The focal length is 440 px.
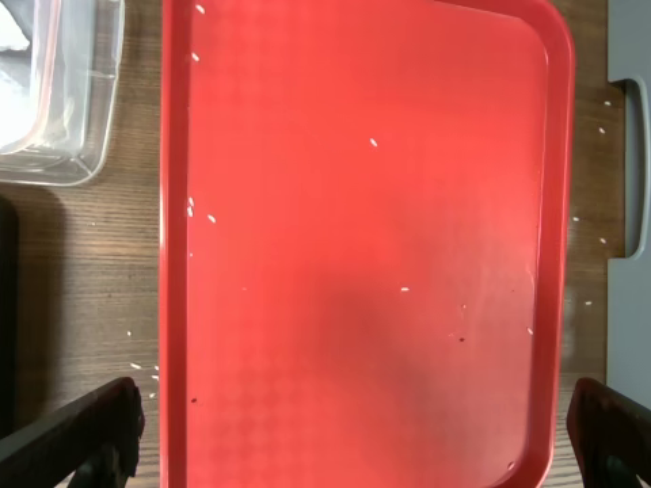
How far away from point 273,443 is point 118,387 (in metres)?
0.24

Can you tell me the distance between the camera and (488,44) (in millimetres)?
328

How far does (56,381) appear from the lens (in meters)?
0.28

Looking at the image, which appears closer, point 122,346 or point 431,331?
point 122,346

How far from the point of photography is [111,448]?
0.288 feet

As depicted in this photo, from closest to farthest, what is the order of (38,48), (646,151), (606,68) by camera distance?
(38,48) < (646,151) < (606,68)

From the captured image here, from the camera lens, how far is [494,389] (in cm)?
34.5

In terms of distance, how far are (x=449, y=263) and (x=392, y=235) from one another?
0.05 metres

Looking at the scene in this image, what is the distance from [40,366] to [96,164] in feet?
0.42

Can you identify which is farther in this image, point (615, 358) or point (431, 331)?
point (615, 358)

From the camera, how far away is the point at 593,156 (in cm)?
35.7

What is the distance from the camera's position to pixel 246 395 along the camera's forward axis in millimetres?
304

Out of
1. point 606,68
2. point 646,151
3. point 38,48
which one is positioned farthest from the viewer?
point 606,68

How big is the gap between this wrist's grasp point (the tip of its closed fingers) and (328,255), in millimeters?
217

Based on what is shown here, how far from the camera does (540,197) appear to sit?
344 mm

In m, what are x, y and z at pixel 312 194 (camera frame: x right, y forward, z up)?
(-0.008, 0.305, 0.034)

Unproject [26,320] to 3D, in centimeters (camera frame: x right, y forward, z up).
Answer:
(-18.0, 27.8, -4.6)

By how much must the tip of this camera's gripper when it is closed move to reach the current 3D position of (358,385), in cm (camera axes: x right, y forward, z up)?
(1.8, 22.5, -6.9)

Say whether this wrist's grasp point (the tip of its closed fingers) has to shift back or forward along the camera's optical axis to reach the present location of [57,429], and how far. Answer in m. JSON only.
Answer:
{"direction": "back", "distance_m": 0.022}

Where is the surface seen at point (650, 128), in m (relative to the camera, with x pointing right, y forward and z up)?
(0.254, 0.322, 0.091)

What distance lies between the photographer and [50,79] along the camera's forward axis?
267 millimetres

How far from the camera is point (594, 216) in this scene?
1.181 feet

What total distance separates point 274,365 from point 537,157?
0.851 ft

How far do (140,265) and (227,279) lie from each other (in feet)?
0.18

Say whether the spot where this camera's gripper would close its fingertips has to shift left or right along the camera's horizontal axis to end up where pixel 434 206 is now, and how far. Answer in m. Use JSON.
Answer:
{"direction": "right", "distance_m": 0.076}

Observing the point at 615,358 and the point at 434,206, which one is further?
the point at 615,358

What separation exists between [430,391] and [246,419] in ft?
0.45
